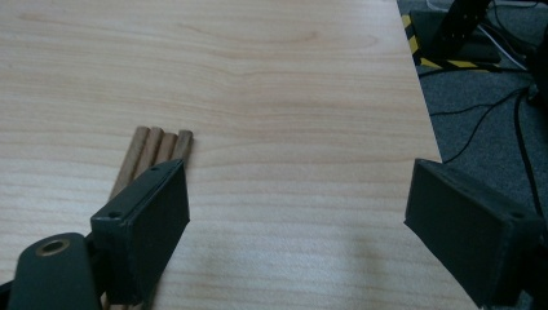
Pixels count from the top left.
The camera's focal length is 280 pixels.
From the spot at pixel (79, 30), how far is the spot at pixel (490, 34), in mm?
My estimate is 1444 mm.
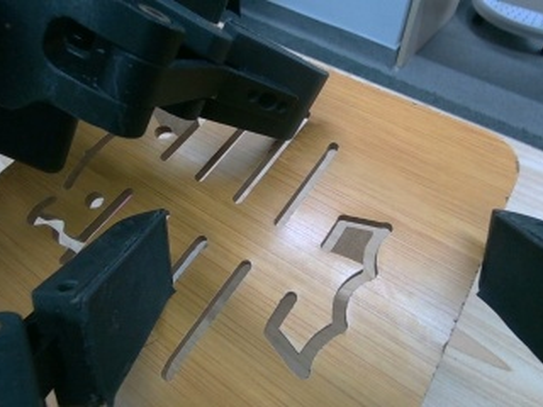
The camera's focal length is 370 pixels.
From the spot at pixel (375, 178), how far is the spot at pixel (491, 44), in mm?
My estimate is 1789 mm.
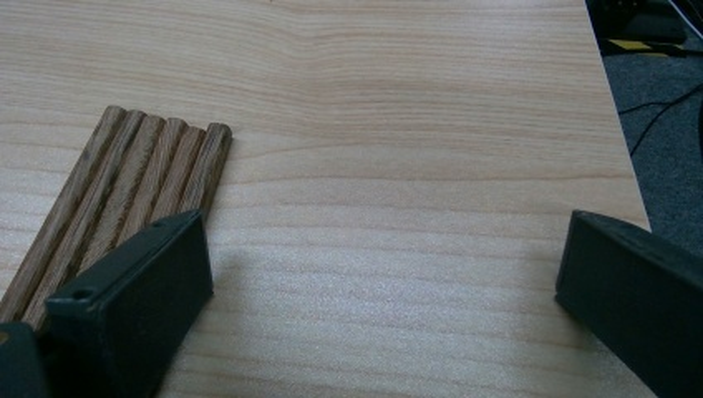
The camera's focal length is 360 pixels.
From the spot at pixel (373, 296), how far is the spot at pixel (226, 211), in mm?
My estimate is 50 mm.
